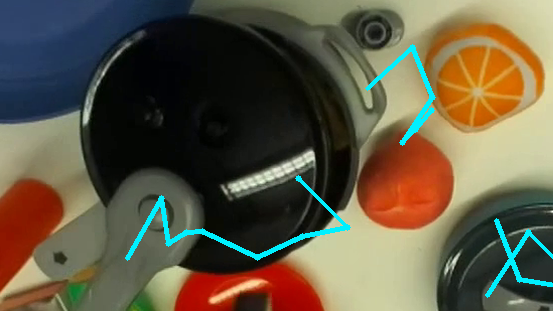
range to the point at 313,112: 12.3 inches
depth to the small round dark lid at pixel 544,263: 15.6 inches
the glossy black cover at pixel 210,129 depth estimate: 12.7 inches
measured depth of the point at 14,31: 16.5 inches
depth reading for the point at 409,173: 14.9 inches
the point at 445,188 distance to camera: 15.1 inches
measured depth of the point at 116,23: 15.9 inches
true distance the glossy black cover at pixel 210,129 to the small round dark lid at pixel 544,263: 8.0 inches
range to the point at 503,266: 15.8 inches
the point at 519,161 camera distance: 16.3 inches
